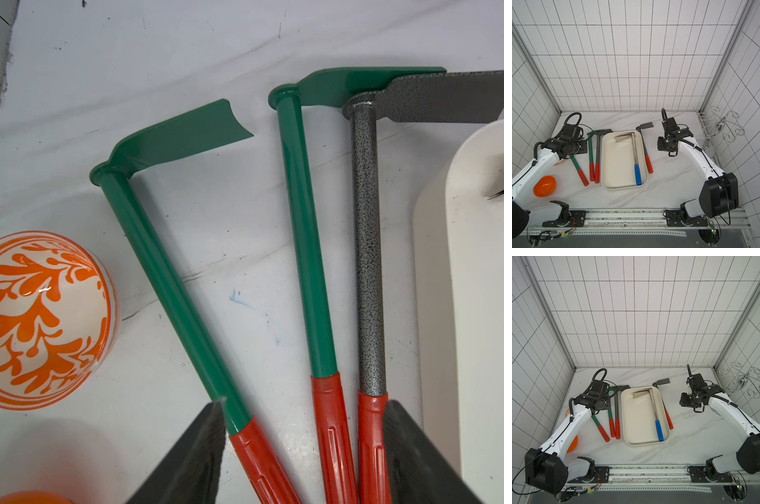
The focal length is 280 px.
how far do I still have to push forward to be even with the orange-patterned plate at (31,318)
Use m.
0.118 m.
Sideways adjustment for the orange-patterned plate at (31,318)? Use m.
Just about 0.209 m left.
